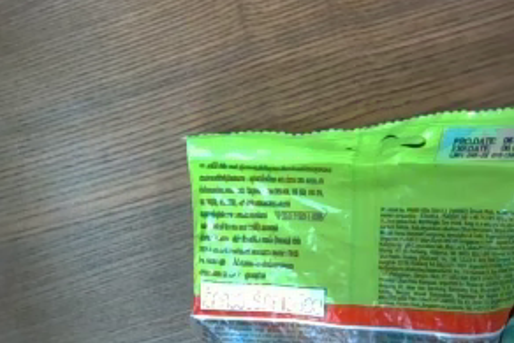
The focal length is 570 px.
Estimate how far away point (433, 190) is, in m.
0.21
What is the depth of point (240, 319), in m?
0.23
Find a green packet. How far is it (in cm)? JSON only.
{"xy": [368, 226], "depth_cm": 21.8}
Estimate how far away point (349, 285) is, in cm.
22.1
